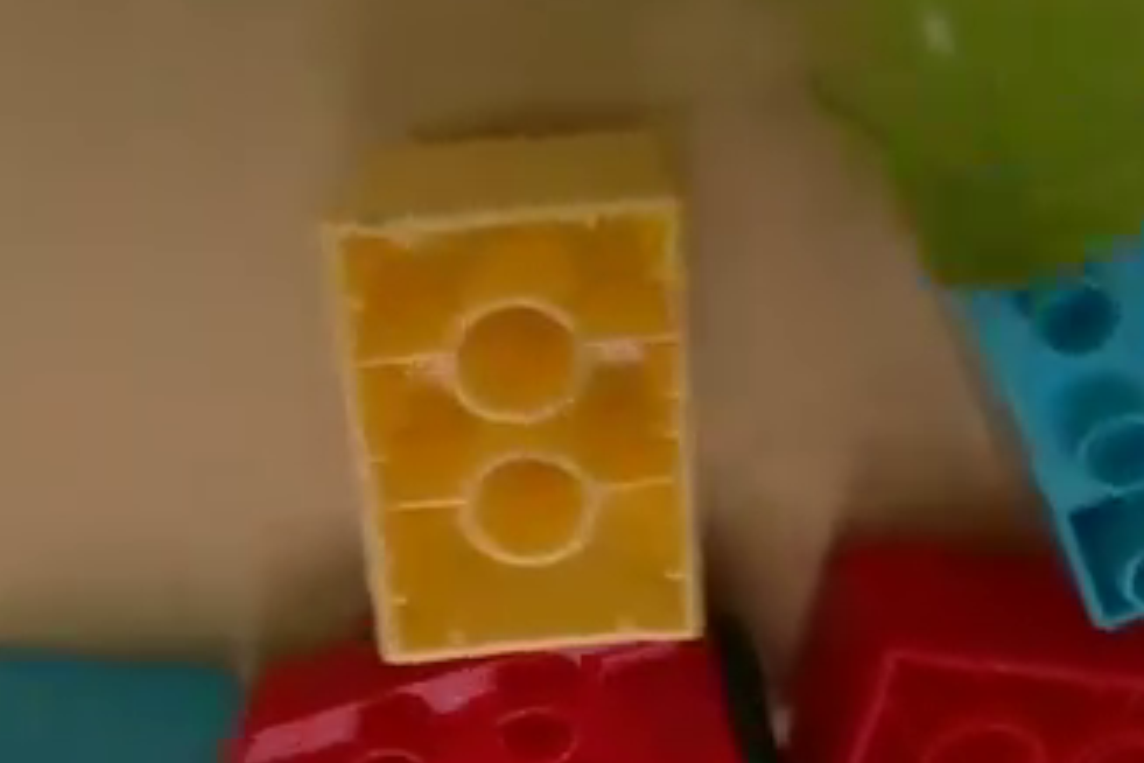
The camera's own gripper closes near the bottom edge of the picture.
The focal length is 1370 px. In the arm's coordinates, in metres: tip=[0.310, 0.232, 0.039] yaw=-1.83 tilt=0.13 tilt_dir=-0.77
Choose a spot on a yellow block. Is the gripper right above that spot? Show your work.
Yellow block: at (519, 397)
Spot straight below the gripper: (533, 458)
Error right in the picture ≈ -0.002 m
Error up in the picture ≈ 0.007 m
Picture right, in the arm's axes = (cos(yaw), sin(yaw)) = (cos(-1.83), sin(-1.83)) = (-0.256, -0.967)
Picture up, in the arm's axes = (-sin(yaw), cos(yaw)) = (0.967, -0.256)
Move = error right × picture right + error up × picture up = -0.002 × (-0.256, -0.967) + 0.007 × (0.967, -0.256) = (0.007, 0.000) m
Target = tip + move = (0.310, 0.232) + (0.007, 0.000) = (0.317, 0.232) m
Length of the move = √(0.007² + 0.000²) = 0.007 m
Lined up (within 0.02 m)? 0.007 < 0.02, so yes
